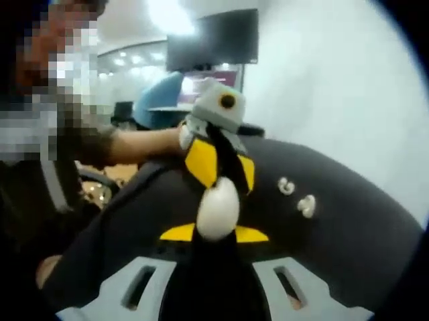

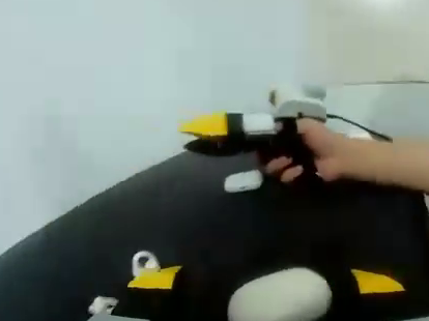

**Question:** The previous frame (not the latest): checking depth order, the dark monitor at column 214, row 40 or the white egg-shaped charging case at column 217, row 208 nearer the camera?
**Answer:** The white egg-shaped charging case is in front.

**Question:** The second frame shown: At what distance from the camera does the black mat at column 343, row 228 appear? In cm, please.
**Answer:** The depth is 17.7 cm.

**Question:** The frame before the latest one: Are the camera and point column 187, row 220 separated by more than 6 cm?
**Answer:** yes

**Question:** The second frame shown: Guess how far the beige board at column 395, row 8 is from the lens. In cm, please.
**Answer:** Looks like 34.3 cm.

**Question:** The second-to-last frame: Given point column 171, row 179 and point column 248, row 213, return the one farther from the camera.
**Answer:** It would be point column 171, row 179.

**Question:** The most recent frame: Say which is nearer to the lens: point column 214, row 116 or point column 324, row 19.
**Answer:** That would be point column 214, row 116.

